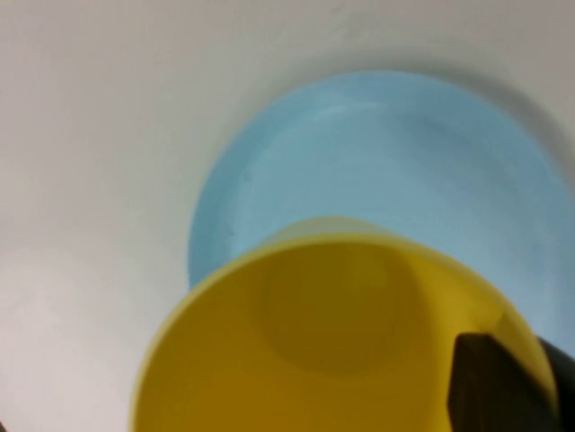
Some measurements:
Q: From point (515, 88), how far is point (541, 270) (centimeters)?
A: 10cm
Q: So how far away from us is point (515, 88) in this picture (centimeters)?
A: 29cm
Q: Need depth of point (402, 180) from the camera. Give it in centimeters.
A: 30cm
